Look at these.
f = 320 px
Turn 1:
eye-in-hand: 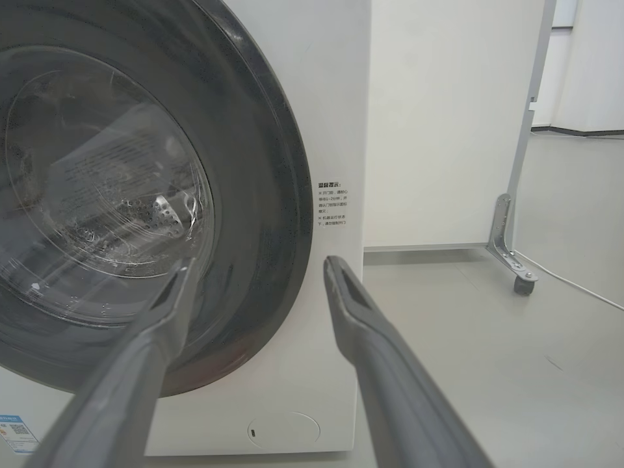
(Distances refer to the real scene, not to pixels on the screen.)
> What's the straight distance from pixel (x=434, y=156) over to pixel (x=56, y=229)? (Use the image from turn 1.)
roughly 34.3 inches
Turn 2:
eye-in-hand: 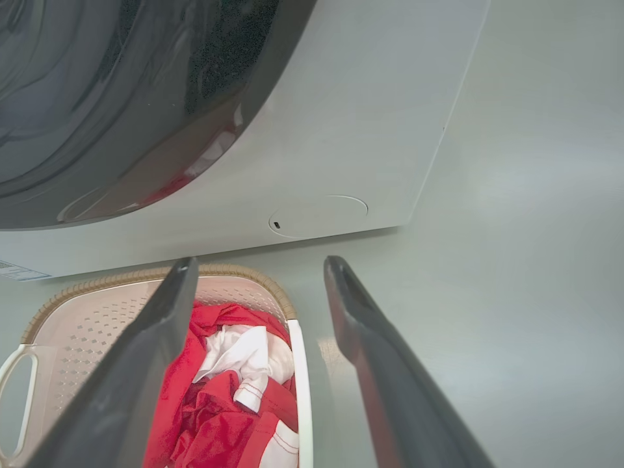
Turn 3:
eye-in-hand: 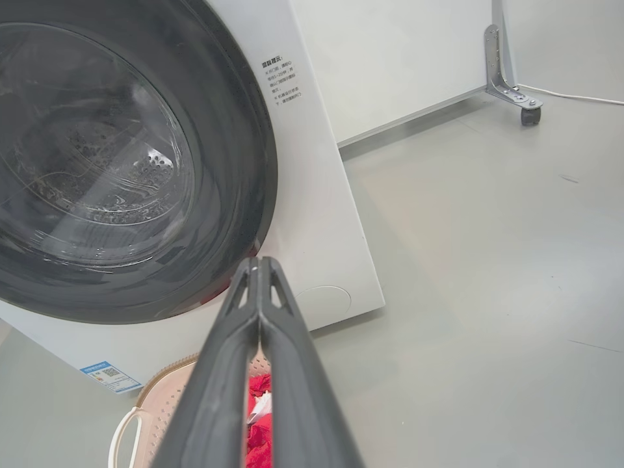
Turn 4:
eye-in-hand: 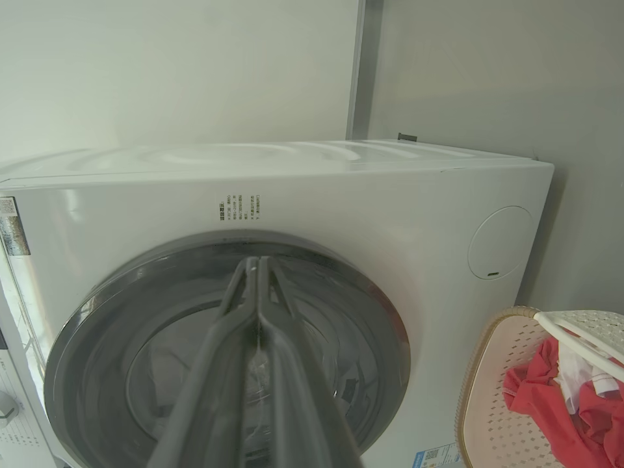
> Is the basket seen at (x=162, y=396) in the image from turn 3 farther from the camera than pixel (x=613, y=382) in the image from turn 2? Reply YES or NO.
YES
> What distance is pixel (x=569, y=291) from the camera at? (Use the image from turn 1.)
roughly 36.4 inches
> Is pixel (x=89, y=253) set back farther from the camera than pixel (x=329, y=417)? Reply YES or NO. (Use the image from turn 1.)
NO
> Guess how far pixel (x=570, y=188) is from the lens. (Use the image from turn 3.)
roughly 27.6 inches
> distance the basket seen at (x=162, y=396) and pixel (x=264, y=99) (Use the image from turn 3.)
roughly 17.9 inches
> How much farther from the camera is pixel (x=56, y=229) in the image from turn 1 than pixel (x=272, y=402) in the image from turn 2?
3.2 inches
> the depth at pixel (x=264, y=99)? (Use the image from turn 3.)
roughly 13.9 inches
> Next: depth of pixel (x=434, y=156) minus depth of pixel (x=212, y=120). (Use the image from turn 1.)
roughly 25.4 inches
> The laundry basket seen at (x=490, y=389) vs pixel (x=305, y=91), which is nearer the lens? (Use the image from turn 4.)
the laundry basket seen at (x=490, y=389)
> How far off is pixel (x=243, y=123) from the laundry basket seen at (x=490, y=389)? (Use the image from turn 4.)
roughly 31.4 inches
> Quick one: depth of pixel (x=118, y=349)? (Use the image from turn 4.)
roughly 13.9 inches
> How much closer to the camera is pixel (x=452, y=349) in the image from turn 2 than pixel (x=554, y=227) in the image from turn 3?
11.3 inches
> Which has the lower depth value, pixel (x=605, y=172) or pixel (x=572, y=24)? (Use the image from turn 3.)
pixel (x=605, y=172)
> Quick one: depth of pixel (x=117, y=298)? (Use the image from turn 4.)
roughly 12.8 inches
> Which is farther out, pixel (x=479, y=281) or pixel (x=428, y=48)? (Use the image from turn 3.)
pixel (x=428, y=48)
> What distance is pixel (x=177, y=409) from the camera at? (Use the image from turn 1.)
roughly 16.4 inches
